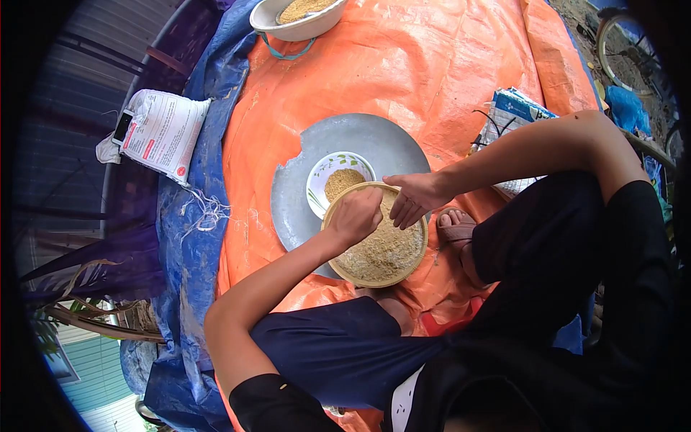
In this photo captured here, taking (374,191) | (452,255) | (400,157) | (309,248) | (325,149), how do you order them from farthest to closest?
(325,149) > (400,157) > (452,255) > (374,191) > (309,248)

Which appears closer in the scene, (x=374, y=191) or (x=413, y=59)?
(x=374, y=191)

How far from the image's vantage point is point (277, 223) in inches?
26.50

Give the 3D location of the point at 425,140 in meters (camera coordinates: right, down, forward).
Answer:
(0.214, -0.203, 0.612)

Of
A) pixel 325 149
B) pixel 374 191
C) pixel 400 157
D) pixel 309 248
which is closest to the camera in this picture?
pixel 309 248

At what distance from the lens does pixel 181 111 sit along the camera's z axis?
0.67 meters

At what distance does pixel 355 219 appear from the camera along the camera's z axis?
0.38 metres

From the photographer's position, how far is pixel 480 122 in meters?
0.57

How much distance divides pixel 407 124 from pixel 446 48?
1.222 ft

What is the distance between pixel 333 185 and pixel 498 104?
520 mm

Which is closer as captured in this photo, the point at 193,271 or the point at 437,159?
the point at 437,159

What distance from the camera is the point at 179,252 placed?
0.78 m

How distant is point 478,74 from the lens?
56.9 cm

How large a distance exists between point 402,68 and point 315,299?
0.81m

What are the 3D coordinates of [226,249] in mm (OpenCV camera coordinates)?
(-525, 169, 796)

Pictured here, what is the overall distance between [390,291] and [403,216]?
0.29m

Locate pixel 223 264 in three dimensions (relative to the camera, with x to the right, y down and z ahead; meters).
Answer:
(-0.524, 0.226, 0.764)

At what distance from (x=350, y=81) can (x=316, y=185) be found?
0.38 metres

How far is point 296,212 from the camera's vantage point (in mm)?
692

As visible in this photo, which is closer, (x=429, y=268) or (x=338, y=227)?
(x=338, y=227)

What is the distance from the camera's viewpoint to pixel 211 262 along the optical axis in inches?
28.53

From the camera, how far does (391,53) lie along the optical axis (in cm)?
63.8

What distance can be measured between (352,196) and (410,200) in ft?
0.39
